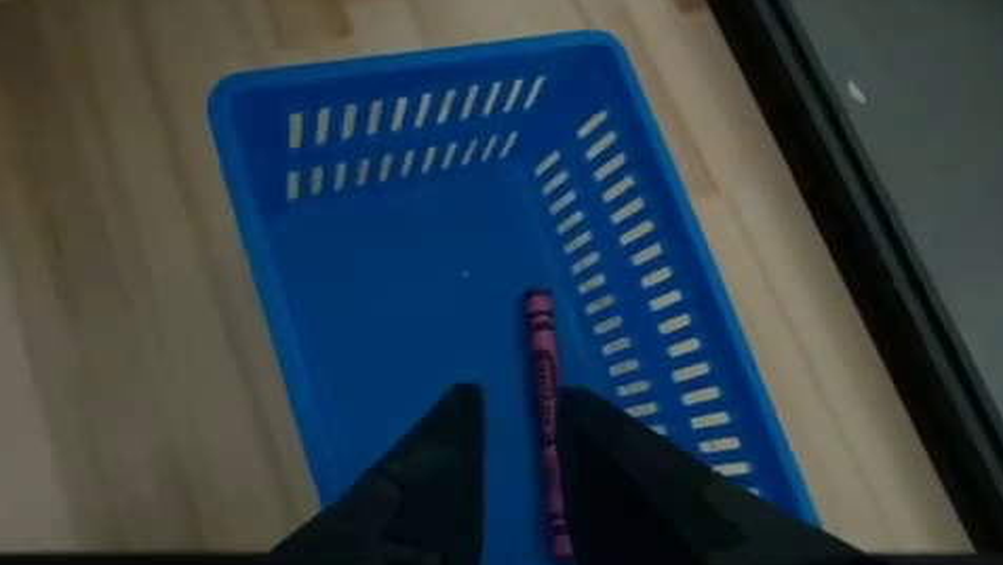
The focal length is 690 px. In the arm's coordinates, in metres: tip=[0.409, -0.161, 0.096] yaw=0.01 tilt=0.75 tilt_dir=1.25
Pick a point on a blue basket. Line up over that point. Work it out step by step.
Blue basket: at (666, 291)
Where the gripper would land: (398, 467)
Error right in the picture: about 0.063 m
Error up in the picture: about 0.045 m
Picture right, in the arm's axes = (cos(yaw), sin(yaw)) = (cos(0.01), sin(0.01)) = (1.000, 0.010)
Picture up, in the arm's axes = (-sin(yaw), cos(yaw)) = (-0.010, 1.000)
Move = error right * picture right + error up * picture up = 0.063 * (1.000, 0.010) + 0.045 * (-0.010, 1.000) = (0.063, 0.046) m
Goal = tip + move = (0.409, -0.161) + (0.063, 0.046) = (0.472, -0.115) m
Length of the move = sqrt(0.063^2 + 0.046^2) = 0.078 m
Lined up before moving (within 0.02 m)? 0.078 >= 0.02, so no
